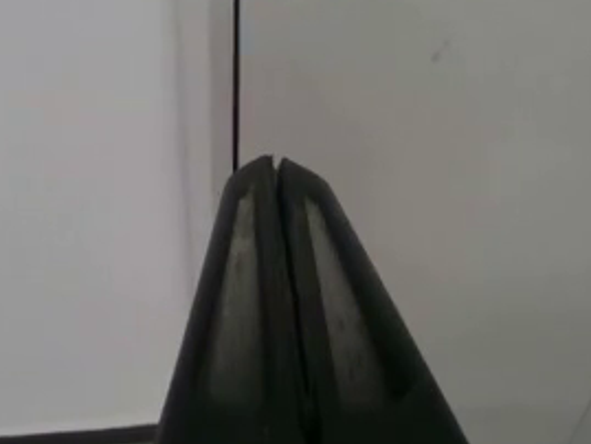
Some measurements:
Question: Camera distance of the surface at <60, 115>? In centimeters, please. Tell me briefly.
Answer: Approximately 57.3 centimetres.

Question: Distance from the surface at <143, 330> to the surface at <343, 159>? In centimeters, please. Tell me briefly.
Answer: roughly 48.3 centimetres

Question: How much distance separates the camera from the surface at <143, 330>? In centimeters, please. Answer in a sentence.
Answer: That's 74.5 centimetres.

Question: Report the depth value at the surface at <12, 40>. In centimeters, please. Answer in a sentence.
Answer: It's roughly 52.8 centimetres from the lens.

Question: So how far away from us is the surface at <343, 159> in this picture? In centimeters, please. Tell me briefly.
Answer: Roughly 32.0 centimetres.

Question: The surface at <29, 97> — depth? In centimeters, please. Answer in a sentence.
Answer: I'd say 55.9 centimetres.

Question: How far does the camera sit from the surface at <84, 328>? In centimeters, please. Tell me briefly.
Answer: Somewhere near 73.0 centimetres.

